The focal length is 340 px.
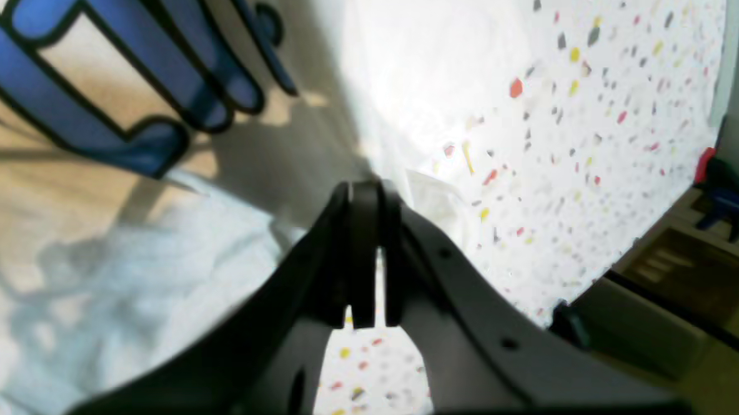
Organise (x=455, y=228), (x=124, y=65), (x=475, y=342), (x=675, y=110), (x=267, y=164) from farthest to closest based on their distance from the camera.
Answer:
(x=675, y=110)
(x=455, y=228)
(x=267, y=164)
(x=124, y=65)
(x=475, y=342)

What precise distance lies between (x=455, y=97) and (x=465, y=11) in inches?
1.67

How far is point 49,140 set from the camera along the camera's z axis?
0.114 metres

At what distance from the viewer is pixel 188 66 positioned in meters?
0.124

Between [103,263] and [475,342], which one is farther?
[103,263]

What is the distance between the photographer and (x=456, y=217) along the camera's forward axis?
0.813 feet

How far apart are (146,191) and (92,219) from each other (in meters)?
0.021

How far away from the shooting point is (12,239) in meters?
0.120

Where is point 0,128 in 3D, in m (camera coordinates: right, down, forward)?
(-0.116, -0.025, 0.107)

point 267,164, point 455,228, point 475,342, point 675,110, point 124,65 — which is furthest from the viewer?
point 675,110

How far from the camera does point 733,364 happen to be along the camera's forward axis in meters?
1.218

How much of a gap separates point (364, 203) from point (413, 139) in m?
0.106

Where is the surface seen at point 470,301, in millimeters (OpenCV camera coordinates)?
(20, 18, 66)

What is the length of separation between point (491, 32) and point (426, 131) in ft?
0.209

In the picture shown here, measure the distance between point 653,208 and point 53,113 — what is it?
1.988ft

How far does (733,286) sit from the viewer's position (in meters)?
1.211

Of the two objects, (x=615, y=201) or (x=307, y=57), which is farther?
(x=615, y=201)

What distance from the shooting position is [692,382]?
4.073 feet

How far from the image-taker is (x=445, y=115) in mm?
199

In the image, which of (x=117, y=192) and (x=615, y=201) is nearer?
(x=117, y=192)

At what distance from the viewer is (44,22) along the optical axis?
0.101m

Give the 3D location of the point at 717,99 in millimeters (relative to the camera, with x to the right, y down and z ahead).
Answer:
(430, -133, 416)

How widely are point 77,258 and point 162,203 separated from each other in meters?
0.037
